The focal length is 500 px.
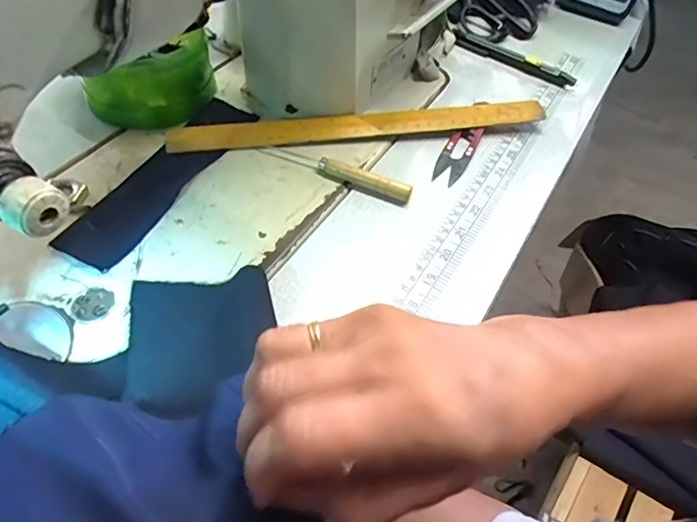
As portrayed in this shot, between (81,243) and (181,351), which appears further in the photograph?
(81,243)

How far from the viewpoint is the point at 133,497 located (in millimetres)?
163

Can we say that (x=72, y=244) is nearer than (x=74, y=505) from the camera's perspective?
No

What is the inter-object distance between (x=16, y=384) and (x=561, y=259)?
128.8cm

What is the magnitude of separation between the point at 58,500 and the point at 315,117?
1.054 feet

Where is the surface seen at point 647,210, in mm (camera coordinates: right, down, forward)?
(973, -165, 1620)

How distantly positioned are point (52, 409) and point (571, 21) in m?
0.618

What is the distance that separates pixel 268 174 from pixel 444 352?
9.43 inches

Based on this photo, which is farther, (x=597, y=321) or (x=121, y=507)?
(x=597, y=321)

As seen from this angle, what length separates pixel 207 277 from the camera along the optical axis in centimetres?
30.9

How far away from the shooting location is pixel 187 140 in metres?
0.378

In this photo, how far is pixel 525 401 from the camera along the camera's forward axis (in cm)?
18.5

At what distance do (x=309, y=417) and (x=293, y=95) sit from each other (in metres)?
0.306

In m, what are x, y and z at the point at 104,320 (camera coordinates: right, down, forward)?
(-0.141, 0.034, 0.287)

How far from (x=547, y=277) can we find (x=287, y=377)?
4.095ft

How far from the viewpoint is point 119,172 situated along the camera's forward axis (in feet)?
1.177

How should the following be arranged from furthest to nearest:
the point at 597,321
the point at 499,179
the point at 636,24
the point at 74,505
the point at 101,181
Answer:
1. the point at 636,24
2. the point at 499,179
3. the point at 101,181
4. the point at 597,321
5. the point at 74,505

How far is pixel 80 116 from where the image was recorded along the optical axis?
15.48 inches

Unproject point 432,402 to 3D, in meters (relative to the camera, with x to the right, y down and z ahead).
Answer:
(0.025, 0.043, 0.149)

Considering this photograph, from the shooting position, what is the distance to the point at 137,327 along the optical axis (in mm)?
284

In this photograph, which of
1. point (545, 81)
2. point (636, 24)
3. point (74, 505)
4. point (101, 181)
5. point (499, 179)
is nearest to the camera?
point (74, 505)

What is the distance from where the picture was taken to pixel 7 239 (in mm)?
315

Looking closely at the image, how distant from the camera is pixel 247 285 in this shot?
0.295 m
